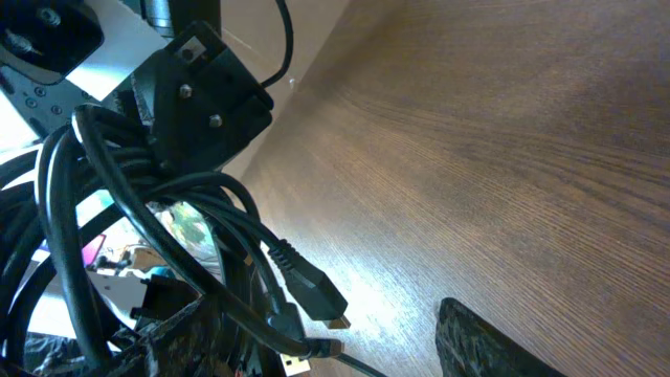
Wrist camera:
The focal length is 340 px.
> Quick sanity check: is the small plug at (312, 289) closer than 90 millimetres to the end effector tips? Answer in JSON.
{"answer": true}
